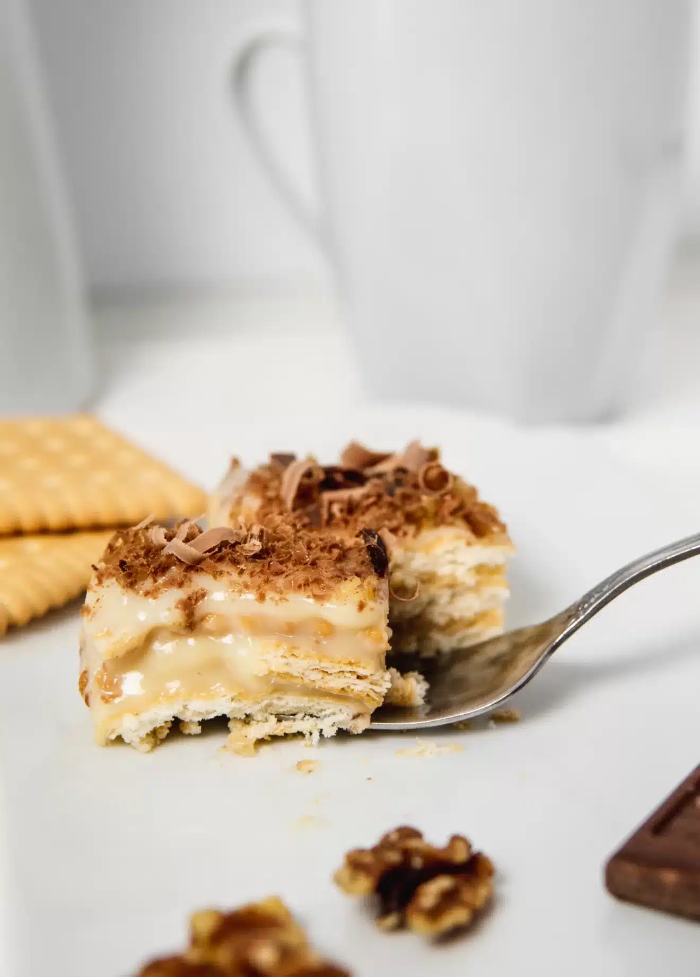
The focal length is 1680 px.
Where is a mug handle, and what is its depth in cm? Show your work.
Location: (252, 123)
Opposite edges: (252, 25), (323, 250)
Apparent size = √((323 - 252)² + (250 - 25)²) = 236 px
True size ≈ 6.6 cm
Distance = focal length × true size / apparent size = 1680 × 6.6 / 236 = 47.0 cm
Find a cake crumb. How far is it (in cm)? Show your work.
Location: (430, 748)
Opposite edges: (396, 751), (463, 747)
Apparent size = √((463 - 396)² + (751 - 747)²) = 67 px
True size ≈ 1.1 cm
Distance = focal length × true size / apparent size = 1680 × 1.1 / 67 = 27.6 cm
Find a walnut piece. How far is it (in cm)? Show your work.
Location: (420, 880)
Opposite edges: (338, 870), (493, 892)
Apparent size = √((493 - 338)² + (892 - 870)²) = 157 px
True size ≈ 2.2 cm
Distance = focal length × true size / apparent size = 1680 × 2.2 / 157 = 23.5 cm
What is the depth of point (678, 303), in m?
0.585
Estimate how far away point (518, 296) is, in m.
0.420
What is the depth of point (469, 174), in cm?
40.5
